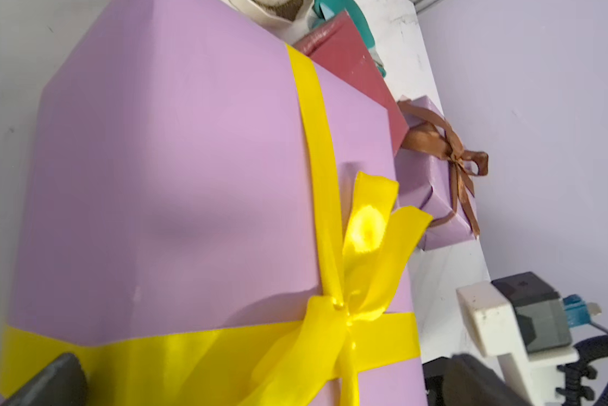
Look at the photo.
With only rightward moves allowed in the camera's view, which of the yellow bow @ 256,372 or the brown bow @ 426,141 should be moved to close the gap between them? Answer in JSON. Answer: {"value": "the yellow bow"}
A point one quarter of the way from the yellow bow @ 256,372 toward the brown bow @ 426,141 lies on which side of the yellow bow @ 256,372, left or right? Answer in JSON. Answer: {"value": "right"}
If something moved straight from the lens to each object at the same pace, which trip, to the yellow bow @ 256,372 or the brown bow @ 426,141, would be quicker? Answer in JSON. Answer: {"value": "the yellow bow"}
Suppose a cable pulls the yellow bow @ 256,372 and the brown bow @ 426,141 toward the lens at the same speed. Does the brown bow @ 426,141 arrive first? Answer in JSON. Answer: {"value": "no"}
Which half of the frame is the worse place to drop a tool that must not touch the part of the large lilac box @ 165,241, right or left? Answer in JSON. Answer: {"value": "left"}
